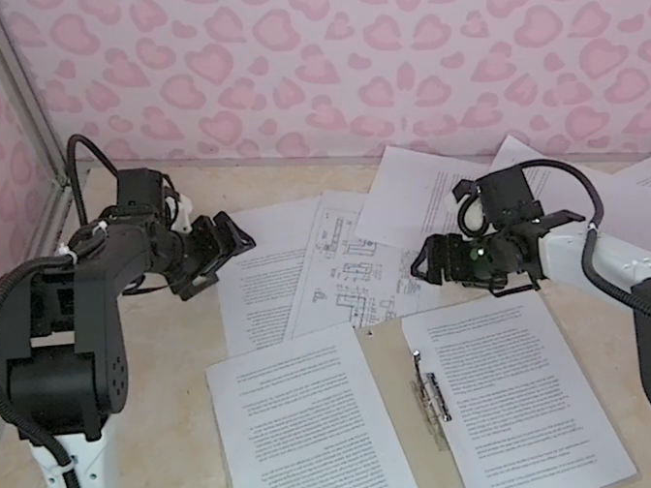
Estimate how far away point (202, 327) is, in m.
1.031
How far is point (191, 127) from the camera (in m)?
1.213
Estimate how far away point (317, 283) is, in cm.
107.8
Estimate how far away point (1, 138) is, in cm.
110.7
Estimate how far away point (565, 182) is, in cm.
120.7
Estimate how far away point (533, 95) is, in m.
1.170
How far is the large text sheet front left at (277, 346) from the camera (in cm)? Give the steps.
Opposite edges: (204, 368), (350, 323)
True span ≈ 20.7 cm
Span in pixels = √((350 - 204)² + (368 - 323)²) = 153 px
Focal length ≈ 720 px
Distance from the camera = focal length × true span / span in pixels = 720 × 20.7 / 153 = 97.4 cm
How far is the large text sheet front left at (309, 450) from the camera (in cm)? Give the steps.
Opposite edges: (234, 479), (384, 422)
True span ≈ 20.0 cm
Span in pixels = √((384 - 234)² + (479 - 422)²) = 160 px
Distance from the camera = focal length × true span / span in pixels = 720 × 20.0 / 160 = 90.0 cm
